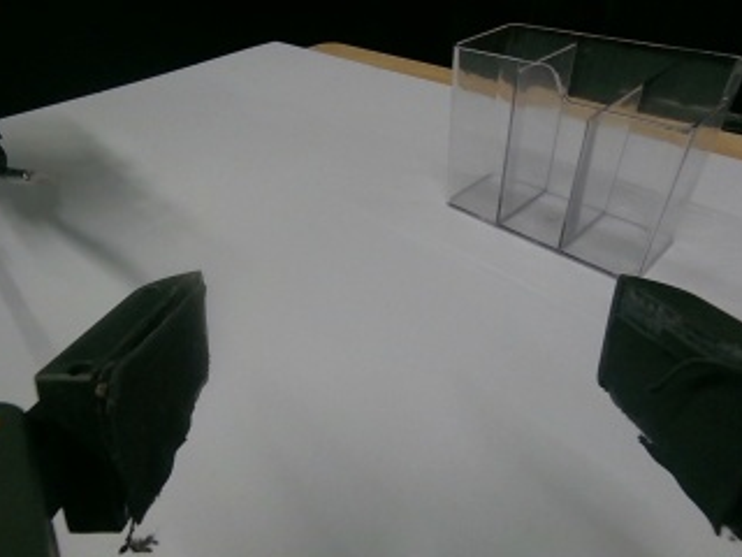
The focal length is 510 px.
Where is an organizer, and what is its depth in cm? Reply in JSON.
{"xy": [587, 112], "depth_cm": 24.1}
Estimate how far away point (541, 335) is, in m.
0.24
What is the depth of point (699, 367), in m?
0.07
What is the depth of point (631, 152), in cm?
23.7
